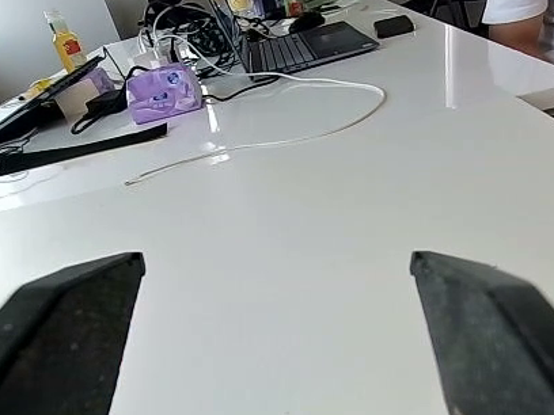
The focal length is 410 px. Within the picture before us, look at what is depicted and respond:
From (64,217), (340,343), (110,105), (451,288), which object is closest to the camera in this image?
(451,288)

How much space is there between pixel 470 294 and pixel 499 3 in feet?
3.220

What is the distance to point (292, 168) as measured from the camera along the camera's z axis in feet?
1.455

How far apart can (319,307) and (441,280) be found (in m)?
0.184

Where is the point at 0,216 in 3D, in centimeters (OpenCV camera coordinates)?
(-34.1, 1.2, 52.1)

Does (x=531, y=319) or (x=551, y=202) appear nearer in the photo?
(x=531, y=319)

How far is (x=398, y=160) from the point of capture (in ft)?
1.320

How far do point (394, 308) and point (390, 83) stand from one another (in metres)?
0.444

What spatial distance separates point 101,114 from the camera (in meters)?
0.823

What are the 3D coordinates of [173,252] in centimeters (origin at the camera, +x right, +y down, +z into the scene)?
(-9.0, 4.0, 35.6)

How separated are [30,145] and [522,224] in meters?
0.785

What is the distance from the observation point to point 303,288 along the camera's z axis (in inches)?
10.97

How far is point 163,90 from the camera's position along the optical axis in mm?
712

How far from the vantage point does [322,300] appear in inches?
10.39

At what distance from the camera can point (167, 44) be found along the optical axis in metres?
0.853

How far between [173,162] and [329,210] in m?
0.266

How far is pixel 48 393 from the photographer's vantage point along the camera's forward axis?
0.210 ft

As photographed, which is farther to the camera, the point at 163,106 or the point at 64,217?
the point at 163,106

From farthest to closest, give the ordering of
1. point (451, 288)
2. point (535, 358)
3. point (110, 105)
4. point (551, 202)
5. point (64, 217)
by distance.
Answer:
point (110, 105) > point (64, 217) > point (551, 202) > point (451, 288) > point (535, 358)

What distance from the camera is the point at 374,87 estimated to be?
1.954 ft

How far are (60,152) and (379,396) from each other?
646 mm

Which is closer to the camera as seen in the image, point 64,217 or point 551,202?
point 551,202

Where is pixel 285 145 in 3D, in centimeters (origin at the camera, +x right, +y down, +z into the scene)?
(1.0, -7.3, 49.9)
